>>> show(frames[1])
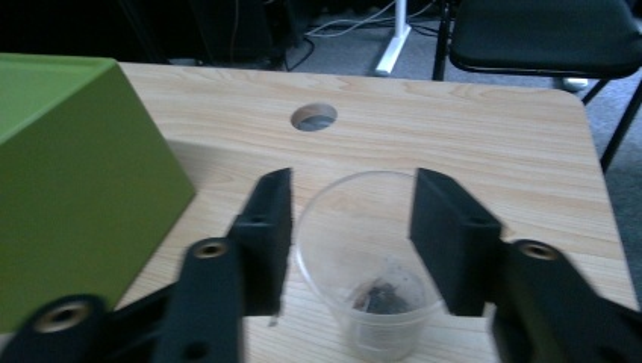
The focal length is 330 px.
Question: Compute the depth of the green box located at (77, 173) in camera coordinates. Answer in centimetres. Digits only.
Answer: 19.1

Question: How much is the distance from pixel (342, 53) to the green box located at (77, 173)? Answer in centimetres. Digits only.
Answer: 165.0

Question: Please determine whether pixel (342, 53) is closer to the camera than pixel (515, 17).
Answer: no

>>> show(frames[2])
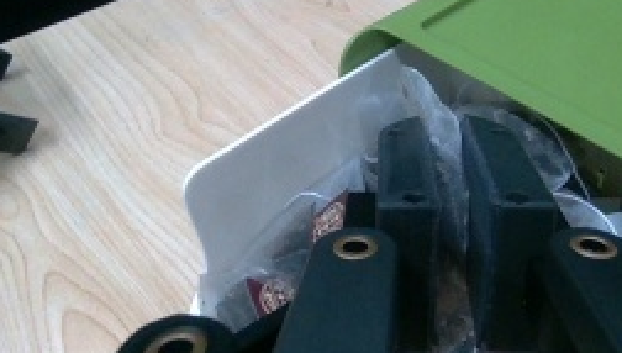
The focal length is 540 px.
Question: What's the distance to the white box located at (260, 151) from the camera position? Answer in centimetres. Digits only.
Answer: 19.0

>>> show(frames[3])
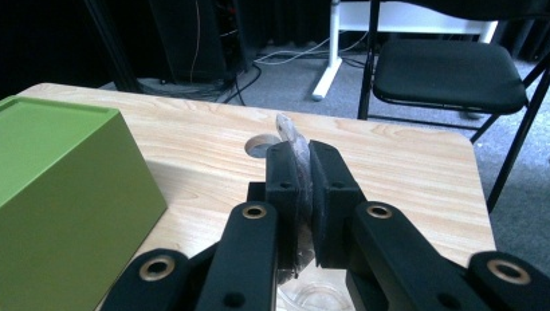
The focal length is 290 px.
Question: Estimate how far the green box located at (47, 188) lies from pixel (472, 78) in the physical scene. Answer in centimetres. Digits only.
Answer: 93.2

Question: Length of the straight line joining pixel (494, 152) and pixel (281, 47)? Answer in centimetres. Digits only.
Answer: 150.2

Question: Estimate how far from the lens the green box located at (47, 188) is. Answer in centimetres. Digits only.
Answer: 19.0

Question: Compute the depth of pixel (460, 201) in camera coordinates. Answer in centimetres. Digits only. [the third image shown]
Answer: 29.4

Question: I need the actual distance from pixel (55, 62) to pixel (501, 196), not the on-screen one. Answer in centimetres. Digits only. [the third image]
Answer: 180.4

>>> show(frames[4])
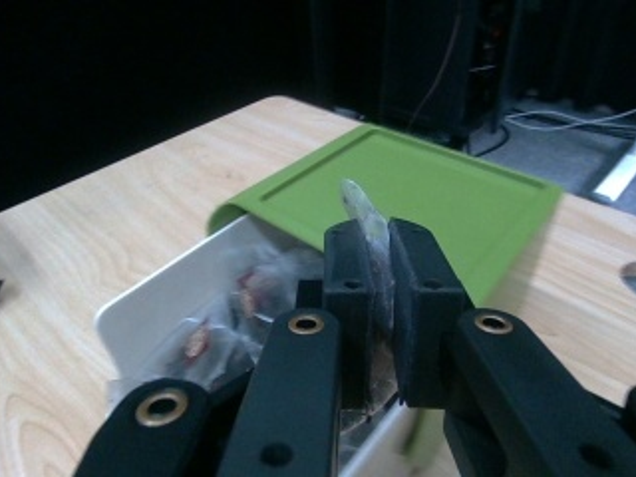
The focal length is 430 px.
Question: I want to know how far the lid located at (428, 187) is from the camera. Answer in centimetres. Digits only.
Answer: 24.3

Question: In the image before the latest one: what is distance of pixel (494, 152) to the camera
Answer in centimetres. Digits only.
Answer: 116.8

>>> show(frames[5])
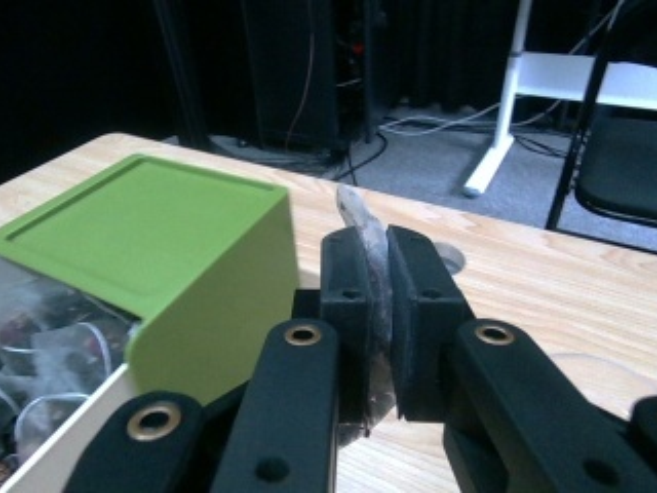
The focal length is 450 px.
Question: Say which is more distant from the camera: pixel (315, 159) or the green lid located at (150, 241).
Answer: pixel (315, 159)

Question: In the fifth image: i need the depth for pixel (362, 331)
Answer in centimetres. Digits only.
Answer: 7.9

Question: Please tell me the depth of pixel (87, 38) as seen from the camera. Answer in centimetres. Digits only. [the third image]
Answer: 135.4

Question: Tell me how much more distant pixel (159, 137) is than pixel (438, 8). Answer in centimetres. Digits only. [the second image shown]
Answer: 16.7

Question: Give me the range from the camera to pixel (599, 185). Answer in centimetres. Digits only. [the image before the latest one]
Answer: 140.5

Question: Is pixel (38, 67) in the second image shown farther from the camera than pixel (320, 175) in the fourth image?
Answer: yes

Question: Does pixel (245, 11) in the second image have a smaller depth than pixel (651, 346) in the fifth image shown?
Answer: no

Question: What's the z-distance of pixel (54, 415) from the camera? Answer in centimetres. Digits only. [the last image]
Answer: 19.6

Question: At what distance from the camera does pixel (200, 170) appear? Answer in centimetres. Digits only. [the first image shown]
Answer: 31.8

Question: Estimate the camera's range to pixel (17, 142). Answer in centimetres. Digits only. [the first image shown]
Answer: 16.1

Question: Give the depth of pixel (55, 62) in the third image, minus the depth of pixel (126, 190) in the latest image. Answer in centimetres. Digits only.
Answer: 92.3

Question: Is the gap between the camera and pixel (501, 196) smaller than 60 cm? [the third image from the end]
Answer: no

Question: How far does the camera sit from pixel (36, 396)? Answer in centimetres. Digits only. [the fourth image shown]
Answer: 29.8

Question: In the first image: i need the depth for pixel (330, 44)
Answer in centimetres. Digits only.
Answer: 177.6

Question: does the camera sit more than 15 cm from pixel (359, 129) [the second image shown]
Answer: yes

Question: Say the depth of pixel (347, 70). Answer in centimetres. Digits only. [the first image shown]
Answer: 156.9

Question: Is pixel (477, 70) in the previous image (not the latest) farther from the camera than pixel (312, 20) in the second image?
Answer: yes

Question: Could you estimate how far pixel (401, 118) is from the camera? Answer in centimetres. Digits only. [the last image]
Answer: 211.0

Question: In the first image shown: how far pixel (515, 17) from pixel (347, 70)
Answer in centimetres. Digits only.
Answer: 85.9

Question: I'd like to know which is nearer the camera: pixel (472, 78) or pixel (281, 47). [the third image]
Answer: pixel (472, 78)

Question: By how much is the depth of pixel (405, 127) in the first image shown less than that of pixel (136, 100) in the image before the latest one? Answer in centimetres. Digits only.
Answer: 77.6

